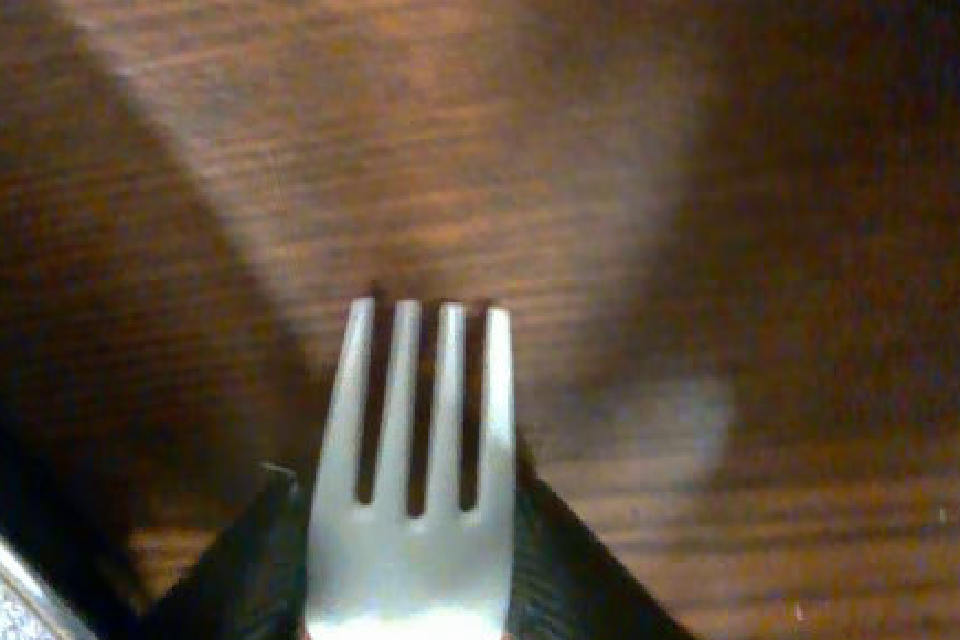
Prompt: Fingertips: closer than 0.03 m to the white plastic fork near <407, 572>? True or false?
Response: True

